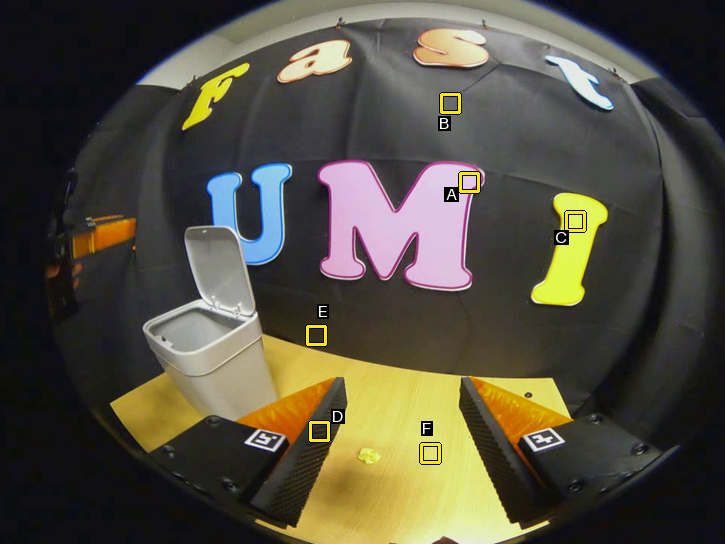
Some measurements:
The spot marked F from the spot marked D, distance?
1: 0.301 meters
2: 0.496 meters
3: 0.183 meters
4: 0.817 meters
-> 2
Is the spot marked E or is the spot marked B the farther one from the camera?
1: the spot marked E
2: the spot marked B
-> 1
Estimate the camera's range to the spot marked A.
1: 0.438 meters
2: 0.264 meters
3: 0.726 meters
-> 1
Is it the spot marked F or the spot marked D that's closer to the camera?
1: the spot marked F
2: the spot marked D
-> 2
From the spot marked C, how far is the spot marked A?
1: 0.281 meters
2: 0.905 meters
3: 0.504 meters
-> 1
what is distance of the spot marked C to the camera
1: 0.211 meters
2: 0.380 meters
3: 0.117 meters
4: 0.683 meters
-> 2
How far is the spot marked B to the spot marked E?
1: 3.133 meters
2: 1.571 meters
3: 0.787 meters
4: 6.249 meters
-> 3
